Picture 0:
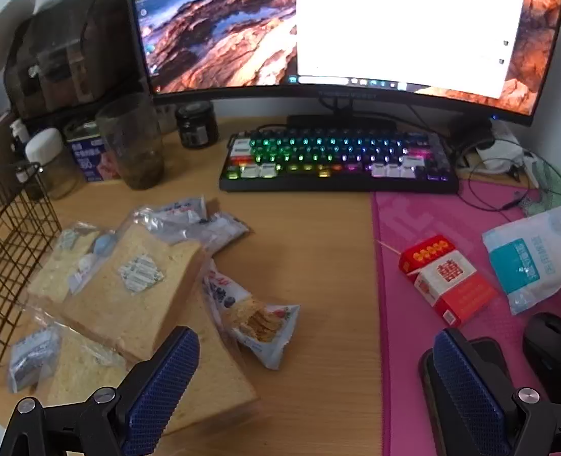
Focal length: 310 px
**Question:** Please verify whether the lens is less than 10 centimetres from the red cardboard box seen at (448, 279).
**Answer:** no

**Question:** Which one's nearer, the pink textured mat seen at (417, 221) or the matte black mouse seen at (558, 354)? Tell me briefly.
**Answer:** The matte black mouse is nearer.

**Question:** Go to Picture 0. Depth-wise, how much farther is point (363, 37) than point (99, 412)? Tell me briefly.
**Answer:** 25.0 centimetres, approximately.

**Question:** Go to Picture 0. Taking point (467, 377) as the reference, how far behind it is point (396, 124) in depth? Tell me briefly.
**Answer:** Approximately 44.1 centimetres.

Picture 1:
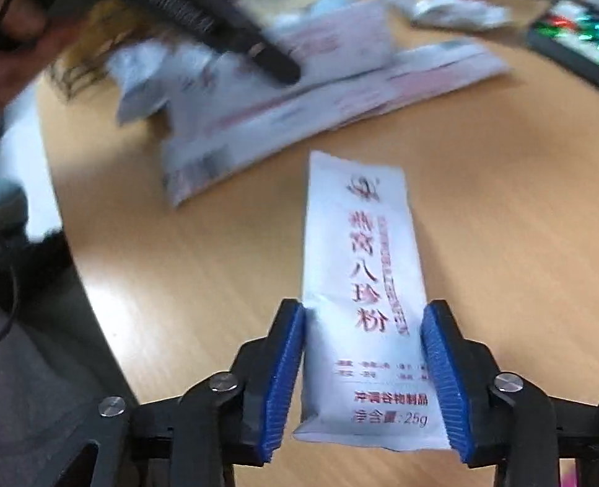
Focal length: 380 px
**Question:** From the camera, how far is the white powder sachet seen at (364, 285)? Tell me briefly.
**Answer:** Its depth is about 13.2 centimetres.

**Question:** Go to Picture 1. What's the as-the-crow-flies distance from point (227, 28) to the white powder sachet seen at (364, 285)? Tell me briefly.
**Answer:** Roughly 11.7 centimetres in a straight line.

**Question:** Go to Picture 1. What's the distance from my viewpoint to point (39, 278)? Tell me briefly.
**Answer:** It's roughly 33.5 centimetres from the lens.

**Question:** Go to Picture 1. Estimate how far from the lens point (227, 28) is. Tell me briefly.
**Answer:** The camera is 14.0 centimetres from point (227, 28).

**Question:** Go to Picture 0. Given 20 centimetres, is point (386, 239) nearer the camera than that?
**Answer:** no

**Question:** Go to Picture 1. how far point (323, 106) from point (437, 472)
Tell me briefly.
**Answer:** Looks like 19.8 centimetres.

